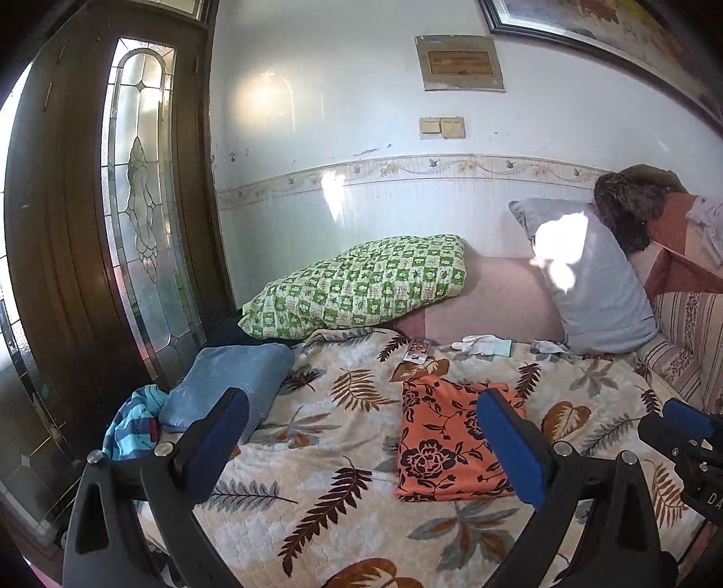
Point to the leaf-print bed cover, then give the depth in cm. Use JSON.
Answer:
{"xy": [316, 475], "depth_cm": 40.4}

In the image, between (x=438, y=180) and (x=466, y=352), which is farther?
(x=438, y=180)

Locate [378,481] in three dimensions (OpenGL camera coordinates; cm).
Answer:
(2.9, -27.9, -39.8)

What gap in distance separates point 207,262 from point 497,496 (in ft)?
4.460

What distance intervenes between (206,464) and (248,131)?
1444 millimetres

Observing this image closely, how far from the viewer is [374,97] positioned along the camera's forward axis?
87.9cm

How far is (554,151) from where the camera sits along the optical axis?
756 mm

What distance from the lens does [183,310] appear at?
1.039 metres

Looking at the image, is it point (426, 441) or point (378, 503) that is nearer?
point (378, 503)

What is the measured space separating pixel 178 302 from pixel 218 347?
0.449 m

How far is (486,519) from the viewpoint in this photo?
0.971 ft

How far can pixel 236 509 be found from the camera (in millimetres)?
333

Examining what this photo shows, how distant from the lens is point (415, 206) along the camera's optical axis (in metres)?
1.015

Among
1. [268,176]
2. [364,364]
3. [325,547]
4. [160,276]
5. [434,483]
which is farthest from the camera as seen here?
[268,176]

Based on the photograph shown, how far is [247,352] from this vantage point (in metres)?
0.700

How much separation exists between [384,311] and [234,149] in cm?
112.5

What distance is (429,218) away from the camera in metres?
1.015

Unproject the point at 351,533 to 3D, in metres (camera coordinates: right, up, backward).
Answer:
(-0.014, -0.317, -0.307)
